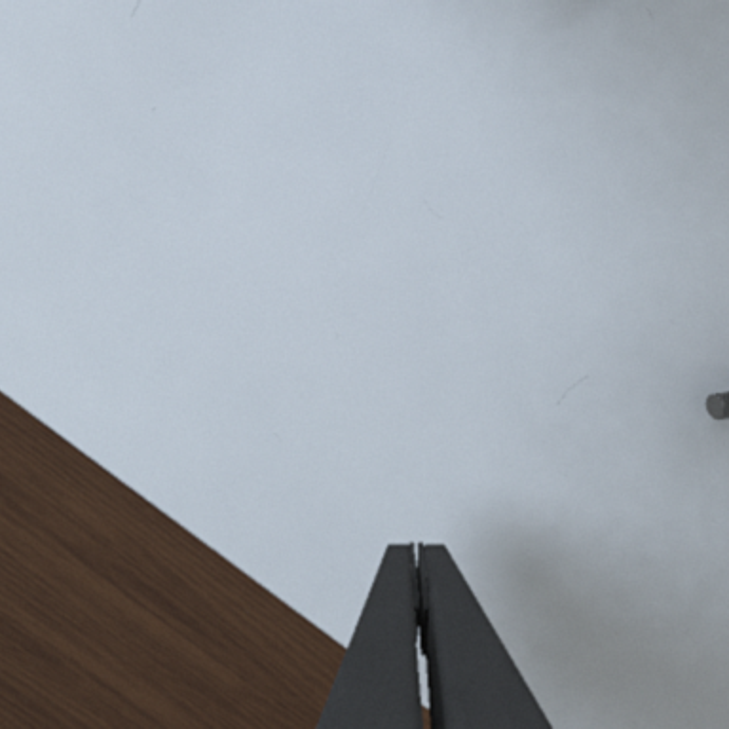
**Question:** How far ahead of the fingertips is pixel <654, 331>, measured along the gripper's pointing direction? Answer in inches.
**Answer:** 3.0 inches

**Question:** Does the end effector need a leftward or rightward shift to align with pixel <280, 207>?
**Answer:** Left

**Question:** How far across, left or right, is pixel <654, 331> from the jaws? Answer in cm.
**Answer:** Right by 9.5 centimetres

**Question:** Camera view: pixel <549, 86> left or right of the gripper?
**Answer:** Right

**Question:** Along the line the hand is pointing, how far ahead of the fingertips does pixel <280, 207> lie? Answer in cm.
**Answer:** 8.2 centimetres

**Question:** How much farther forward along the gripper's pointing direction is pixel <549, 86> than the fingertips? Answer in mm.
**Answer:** 99 millimetres

